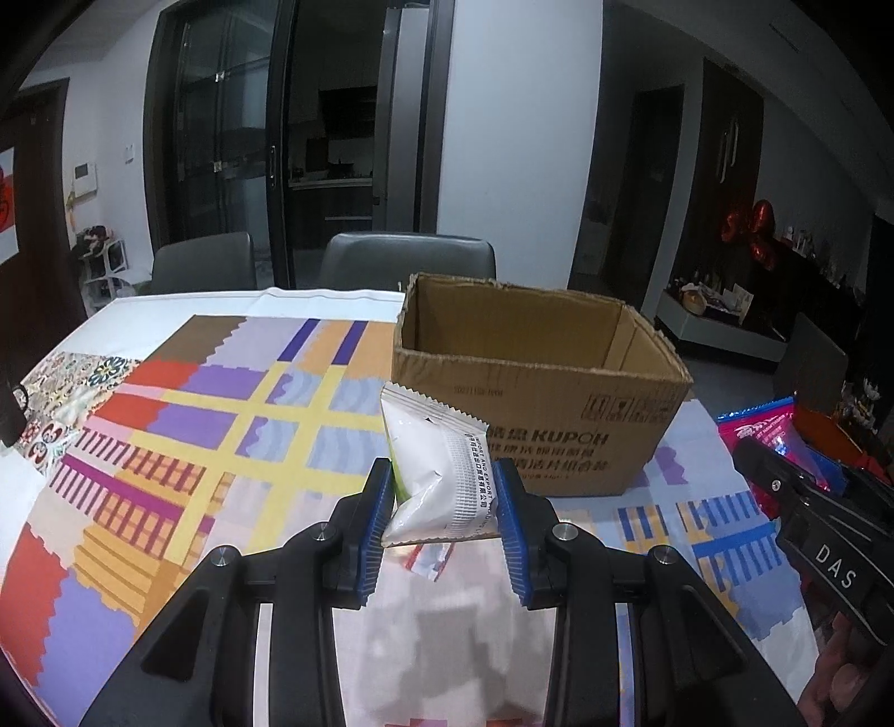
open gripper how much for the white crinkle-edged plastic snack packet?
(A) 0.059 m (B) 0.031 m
(B)

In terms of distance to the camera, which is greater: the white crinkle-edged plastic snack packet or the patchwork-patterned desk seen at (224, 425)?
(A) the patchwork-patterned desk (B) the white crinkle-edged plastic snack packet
(A)

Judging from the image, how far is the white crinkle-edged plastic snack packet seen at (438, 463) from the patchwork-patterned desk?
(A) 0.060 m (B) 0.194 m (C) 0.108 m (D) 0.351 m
(D)

